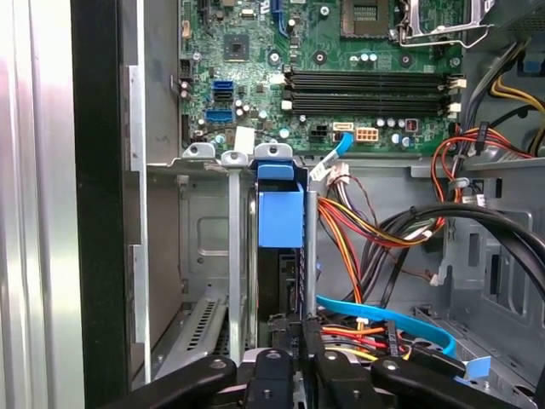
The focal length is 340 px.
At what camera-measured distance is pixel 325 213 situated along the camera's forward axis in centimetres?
25.5

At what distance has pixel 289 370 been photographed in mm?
104

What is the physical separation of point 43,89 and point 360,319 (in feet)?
1.088

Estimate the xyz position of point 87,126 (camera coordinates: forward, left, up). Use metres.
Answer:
(0.137, 0.076, 0.034)

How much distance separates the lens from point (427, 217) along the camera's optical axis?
25.8 cm

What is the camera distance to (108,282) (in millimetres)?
142

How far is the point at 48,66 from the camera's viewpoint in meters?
0.302

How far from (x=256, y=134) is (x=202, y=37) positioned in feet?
0.310

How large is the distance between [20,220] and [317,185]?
10.97 inches

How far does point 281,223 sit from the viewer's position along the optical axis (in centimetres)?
15.8

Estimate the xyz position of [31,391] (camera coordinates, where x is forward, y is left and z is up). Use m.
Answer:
(0.322, 0.232, -0.176)

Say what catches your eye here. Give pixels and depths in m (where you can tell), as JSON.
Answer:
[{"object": "light blue flat cable", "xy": [383, 315]}, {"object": "disk", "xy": [281, 220], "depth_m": 0.158}]

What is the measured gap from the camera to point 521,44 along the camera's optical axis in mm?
279

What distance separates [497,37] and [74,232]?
1.338 ft

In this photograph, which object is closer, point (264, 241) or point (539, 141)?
point (264, 241)

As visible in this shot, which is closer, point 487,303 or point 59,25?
point 487,303

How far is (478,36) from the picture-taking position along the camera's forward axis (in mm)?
275
